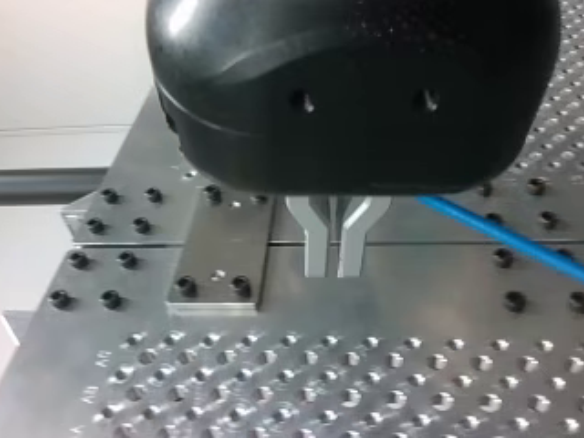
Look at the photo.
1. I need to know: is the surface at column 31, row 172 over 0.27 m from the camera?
Yes
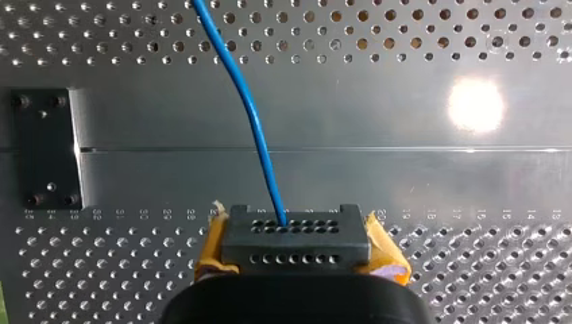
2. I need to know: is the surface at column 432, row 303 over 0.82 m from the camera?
No
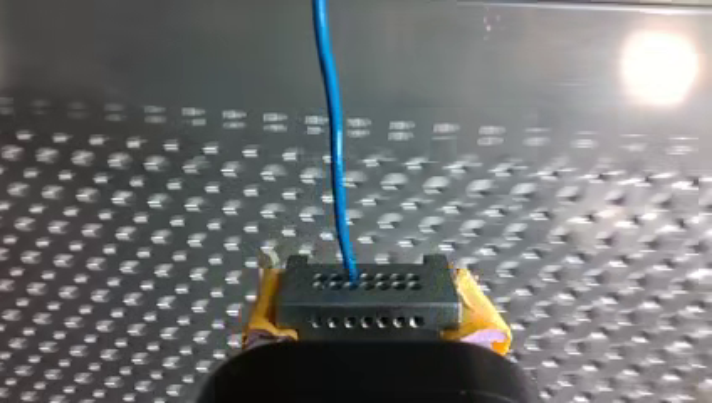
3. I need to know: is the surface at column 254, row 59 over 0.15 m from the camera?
Yes
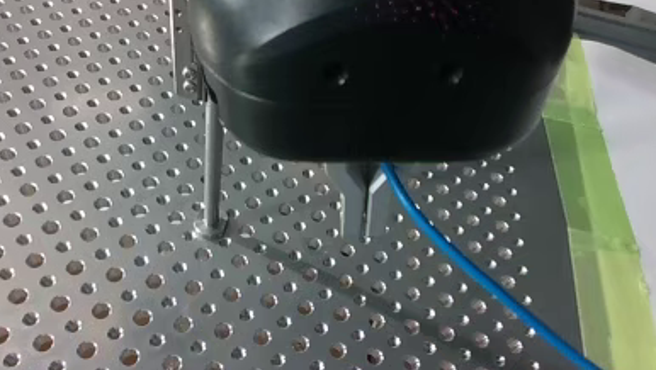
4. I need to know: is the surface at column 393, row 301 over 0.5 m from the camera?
No
